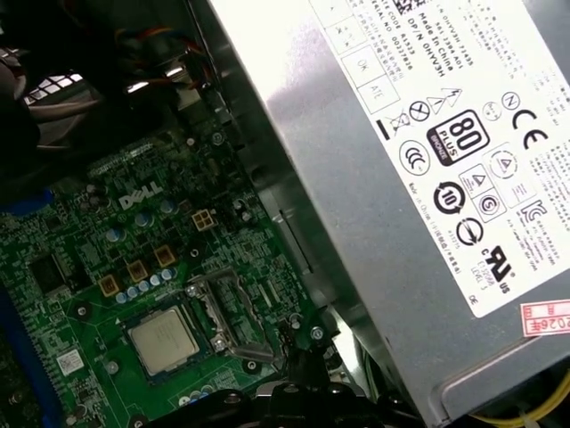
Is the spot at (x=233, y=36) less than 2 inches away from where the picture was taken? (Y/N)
N.

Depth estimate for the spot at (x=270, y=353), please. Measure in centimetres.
~21.1 centimetres.

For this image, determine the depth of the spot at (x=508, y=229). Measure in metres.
~0.074 metres.

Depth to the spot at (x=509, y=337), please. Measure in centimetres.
~7.3 centimetres.

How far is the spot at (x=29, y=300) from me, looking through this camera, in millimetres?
~208 millimetres.

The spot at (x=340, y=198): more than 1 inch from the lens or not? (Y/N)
Y.

